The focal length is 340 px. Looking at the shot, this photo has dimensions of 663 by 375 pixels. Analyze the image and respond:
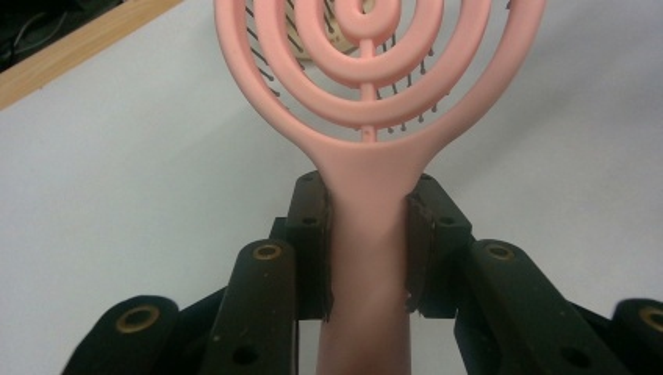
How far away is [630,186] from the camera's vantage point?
18.3cm

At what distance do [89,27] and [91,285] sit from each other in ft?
1.026

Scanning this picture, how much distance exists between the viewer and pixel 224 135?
0.244 metres

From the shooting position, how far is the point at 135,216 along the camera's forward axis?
22.4 centimetres

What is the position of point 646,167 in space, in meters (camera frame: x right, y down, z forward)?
(0.174, -0.011, 0.187)

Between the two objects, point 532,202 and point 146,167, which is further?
point 146,167

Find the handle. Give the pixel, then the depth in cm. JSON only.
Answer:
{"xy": [368, 235], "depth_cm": 8.6}

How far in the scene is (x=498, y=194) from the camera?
7.57 inches

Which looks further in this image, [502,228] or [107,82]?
[107,82]

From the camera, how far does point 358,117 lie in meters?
0.083

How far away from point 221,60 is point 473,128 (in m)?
0.205

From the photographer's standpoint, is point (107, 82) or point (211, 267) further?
point (107, 82)

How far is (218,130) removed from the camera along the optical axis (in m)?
0.246

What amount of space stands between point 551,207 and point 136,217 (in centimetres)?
25.2

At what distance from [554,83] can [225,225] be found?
0.756ft

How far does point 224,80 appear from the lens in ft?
0.884

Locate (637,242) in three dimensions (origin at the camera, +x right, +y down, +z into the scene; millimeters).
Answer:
(154, 28, 170)

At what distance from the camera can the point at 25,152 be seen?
0.878 ft
